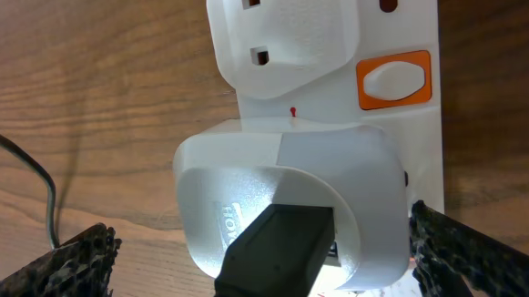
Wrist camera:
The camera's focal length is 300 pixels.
- end effector line-up move for the white adapter at (325, 32): 0.02 m right, then 0.06 m up
- jaw tips to the white adapter at (325, 32) forward along the approach axis: 0.02 m
